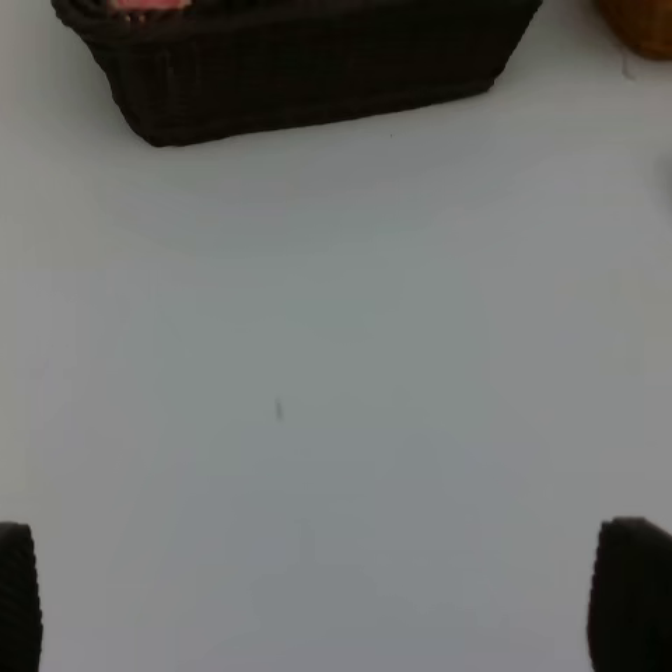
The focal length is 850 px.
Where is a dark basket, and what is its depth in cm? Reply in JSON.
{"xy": [300, 63], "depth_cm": 47.4}
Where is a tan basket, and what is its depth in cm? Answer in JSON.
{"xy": [671, 28], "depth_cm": 55.7}
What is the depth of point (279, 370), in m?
0.425
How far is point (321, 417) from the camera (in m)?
0.410
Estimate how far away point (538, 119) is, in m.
0.540
